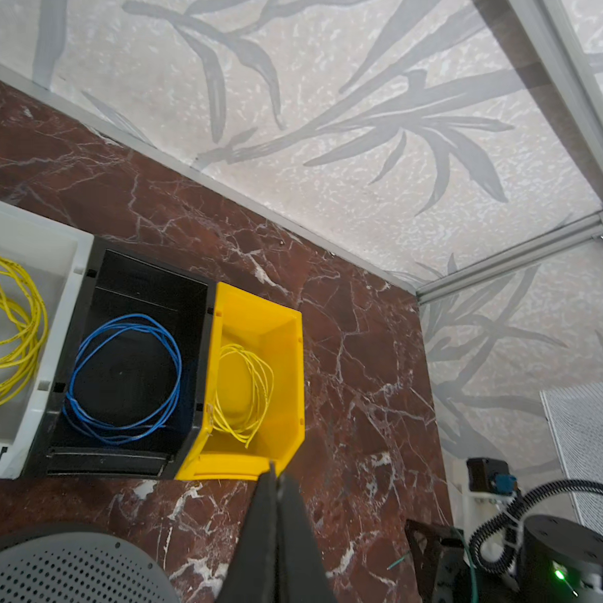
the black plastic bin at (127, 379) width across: 11.8 cm
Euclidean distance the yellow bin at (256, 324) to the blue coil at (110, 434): 19.1 cm
